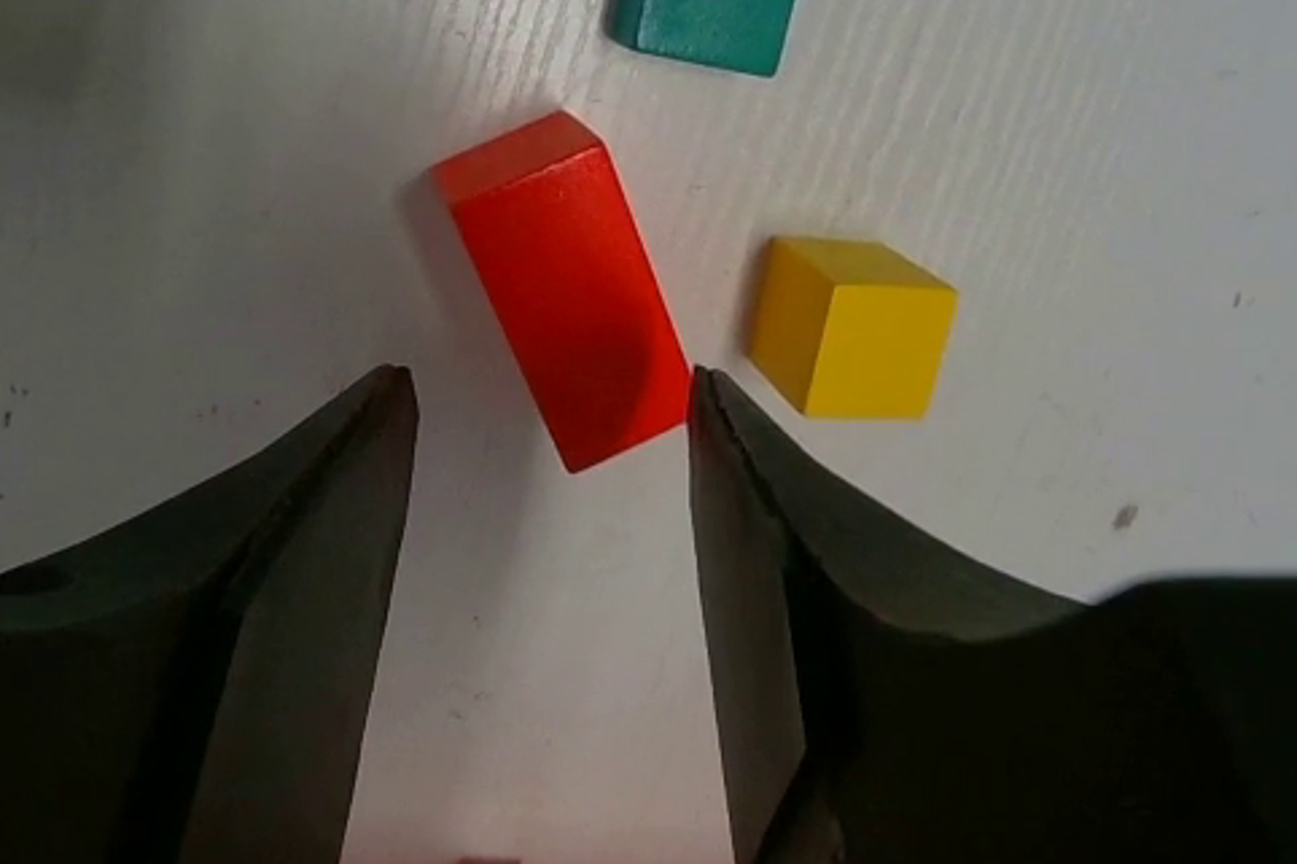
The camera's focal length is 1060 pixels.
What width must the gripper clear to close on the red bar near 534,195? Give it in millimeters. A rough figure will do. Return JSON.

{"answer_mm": 24}

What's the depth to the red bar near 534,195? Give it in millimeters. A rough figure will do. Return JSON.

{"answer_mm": 153}

